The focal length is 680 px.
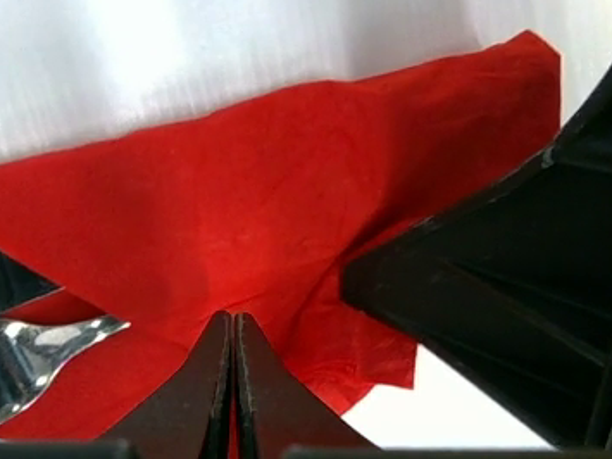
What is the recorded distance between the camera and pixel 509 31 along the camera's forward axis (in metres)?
0.21

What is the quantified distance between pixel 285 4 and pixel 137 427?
133 millimetres

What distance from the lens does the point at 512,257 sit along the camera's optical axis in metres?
0.16

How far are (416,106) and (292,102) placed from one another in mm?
35

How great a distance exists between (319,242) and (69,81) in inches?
3.03

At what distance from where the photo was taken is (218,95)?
0.587 ft

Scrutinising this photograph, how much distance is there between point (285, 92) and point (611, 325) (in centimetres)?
9.6

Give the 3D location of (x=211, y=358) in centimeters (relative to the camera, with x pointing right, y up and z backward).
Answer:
(-1.6, -2.2, -11.4)

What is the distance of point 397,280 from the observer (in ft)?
0.59

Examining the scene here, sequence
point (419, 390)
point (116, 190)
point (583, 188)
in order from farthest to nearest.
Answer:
point (419, 390) → point (116, 190) → point (583, 188)

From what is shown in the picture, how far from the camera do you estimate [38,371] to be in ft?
0.54

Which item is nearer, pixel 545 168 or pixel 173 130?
pixel 545 168

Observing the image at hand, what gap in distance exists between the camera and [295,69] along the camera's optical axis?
0.19 metres

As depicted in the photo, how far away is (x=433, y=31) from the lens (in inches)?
8.03

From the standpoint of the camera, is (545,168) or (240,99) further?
(240,99)

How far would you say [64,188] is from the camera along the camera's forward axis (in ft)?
0.52

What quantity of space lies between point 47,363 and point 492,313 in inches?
4.32

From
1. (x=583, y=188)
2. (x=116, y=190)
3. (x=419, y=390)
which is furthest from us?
(x=419, y=390)

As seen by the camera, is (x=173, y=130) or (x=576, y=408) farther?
(x=173, y=130)

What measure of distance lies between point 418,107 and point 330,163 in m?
0.03

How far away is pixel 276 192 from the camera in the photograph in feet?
0.59

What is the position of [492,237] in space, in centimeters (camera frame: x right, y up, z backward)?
(4.2, -0.2, -15.7)

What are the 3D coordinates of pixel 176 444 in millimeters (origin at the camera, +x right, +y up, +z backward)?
(-15, -25, -78)
